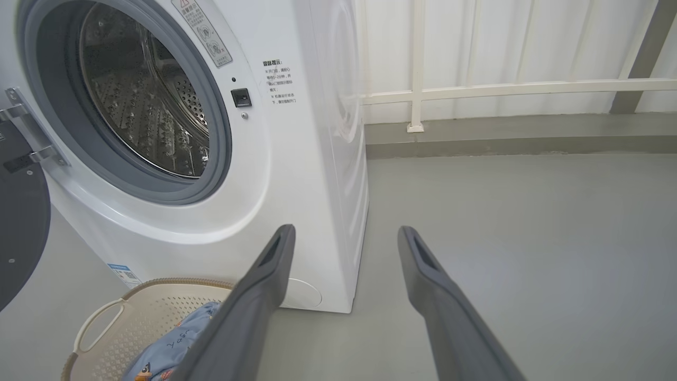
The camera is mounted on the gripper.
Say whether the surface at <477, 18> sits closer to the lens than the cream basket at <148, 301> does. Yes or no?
no
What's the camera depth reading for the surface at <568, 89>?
93.8 cm
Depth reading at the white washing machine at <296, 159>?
33.7 cm
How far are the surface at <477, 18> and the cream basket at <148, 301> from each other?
126.9 cm
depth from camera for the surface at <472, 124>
111.6 cm
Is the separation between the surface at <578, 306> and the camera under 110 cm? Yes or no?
yes
